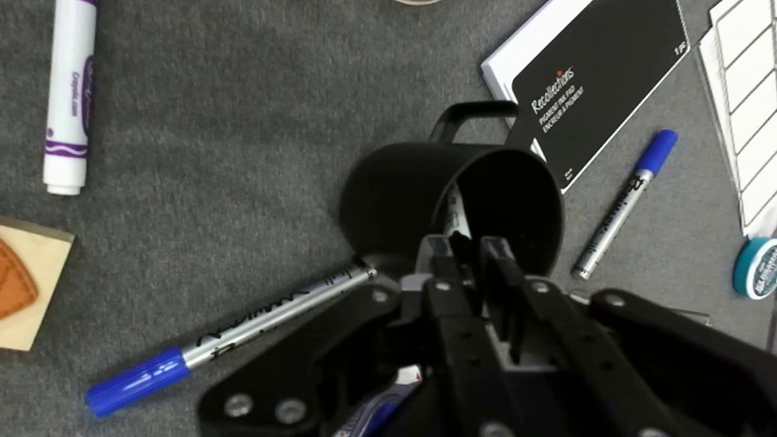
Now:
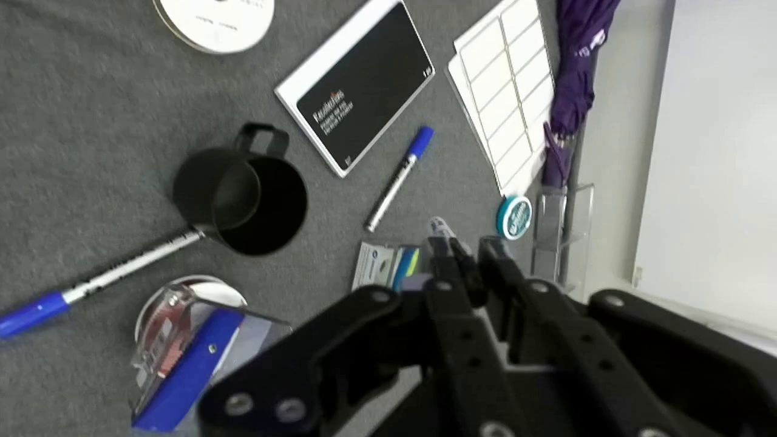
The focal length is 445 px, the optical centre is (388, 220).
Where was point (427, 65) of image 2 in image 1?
[681, 39]
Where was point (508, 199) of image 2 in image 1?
[755, 241]
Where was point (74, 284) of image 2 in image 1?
[200, 338]
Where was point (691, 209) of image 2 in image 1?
out of view
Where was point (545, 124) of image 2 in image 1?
out of view
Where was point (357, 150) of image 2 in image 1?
[583, 158]
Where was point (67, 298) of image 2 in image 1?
[188, 359]
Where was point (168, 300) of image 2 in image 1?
hidden
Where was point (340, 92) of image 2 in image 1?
[569, 71]
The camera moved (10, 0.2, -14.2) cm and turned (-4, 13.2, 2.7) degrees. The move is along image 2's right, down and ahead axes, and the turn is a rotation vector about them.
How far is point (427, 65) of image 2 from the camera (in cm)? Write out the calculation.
Same point in image 1: (681, 39)
Lens distortion: small
Corrected for the turn = (681, 39) rotated by (4, -13.2, -2.7) degrees = (549, 14)
Shift in x = 549 - 427 = 122 px
Pixels from centre = 549 - 388 = 161 px
Depth = (focal length * move right - pixels from centre * move ahead) / shift = (445 * 10 - 161 * (-14.2)) / 122 = (4450 - (-2286.2)) / 122 = 6736.2 / 122 = 55.2 cm
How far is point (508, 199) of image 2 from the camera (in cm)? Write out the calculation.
Same point in image 1: (755, 241)
Lens distortion: small
Corrected for the turn = (755, 241) rotated by (4, -13.2, -2.7) degrees = (608, 196)
Shift in x = 608 - 508 = 100 px
Pixels from centre = 608 - 388 = 220 px
Depth = (focal length * move right - pixels from centre * move ahead) / shift = (445 * 10 - 220 * (-14.2)) / 100 = (4450 - (-3124)) / 100 = 7574 / 100 = 75.7 cm
